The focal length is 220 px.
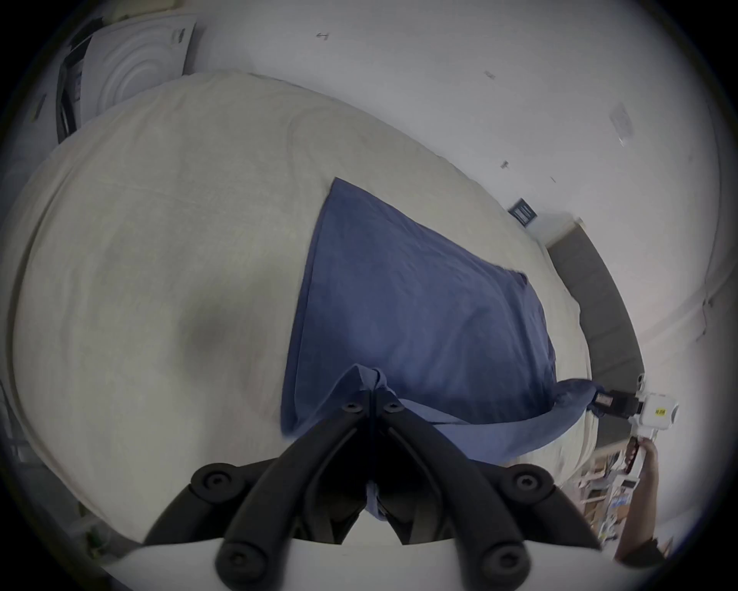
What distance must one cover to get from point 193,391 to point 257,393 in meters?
0.055

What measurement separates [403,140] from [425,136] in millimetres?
303

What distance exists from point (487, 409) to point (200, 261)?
0.387 meters

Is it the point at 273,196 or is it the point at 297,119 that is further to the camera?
the point at 297,119

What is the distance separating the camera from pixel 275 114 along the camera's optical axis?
34.7 cm

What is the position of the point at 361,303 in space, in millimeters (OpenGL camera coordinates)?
(-8, -8, -230)

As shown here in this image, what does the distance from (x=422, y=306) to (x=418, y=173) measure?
1.396 ft

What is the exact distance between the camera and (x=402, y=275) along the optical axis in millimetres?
275

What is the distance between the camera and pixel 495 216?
732 mm

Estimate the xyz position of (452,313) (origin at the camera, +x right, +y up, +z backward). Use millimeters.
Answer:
(116, -24, -290)

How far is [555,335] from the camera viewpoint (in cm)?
55.2

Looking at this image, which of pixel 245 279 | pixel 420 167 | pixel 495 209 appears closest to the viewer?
pixel 245 279

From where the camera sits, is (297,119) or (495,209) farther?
(495,209)

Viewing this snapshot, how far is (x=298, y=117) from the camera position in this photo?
38.0 cm

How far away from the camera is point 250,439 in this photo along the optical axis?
131mm

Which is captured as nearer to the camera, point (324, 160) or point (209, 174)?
point (209, 174)

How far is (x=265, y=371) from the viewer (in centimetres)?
16.3

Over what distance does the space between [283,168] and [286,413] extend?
32.1 cm

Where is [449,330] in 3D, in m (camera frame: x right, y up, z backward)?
(0.105, -0.045, -0.274)

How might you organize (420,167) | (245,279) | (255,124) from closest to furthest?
(245,279) < (255,124) < (420,167)

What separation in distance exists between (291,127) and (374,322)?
42.7 cm

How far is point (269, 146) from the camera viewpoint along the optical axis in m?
0.287

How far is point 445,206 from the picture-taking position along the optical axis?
49.3cm
